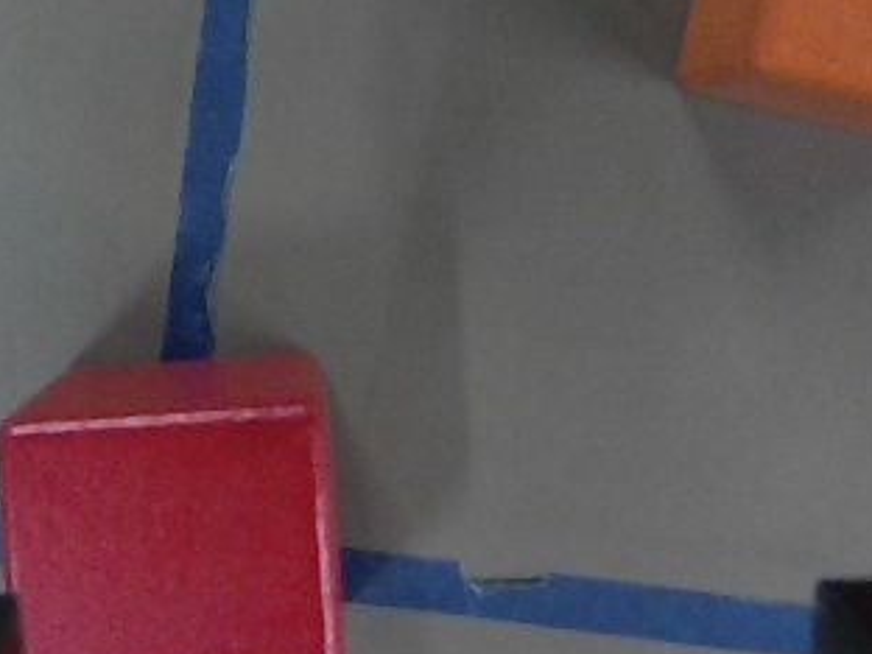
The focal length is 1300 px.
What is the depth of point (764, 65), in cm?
19.2
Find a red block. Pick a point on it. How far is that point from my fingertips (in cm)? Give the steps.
Where the fingertips would meet: pixel (408, 616), depth ≈ 16.0 cm
Red block: pixel (169, 484), depth ≈ 19.2 cm
Forward = object depth - fingertip depth = 19.2 - 16.0 = 3.2 cm
Right of the fingertips ≈ -3.3 cm
Down from the fingertips ≈ -0.8 cm
Total distance = √(forward² + right² + down²) = √(3.2² + (-3.3)² + (-0.8)²) = 4.7 cm
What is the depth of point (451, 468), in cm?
23.9
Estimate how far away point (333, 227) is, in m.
0.239
